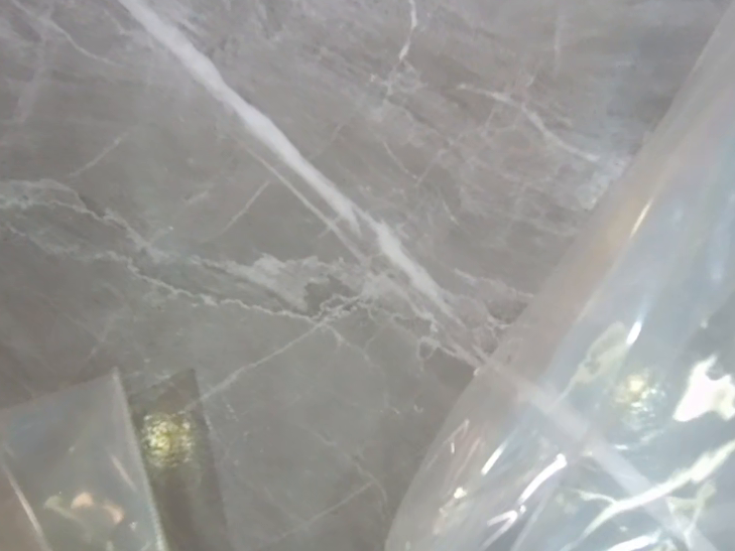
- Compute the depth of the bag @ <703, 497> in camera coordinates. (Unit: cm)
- Around 13.2 cm.
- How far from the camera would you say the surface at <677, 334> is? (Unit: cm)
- 13.9 cm.
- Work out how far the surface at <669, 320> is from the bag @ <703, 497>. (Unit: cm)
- My estimate is 3.5 cm.
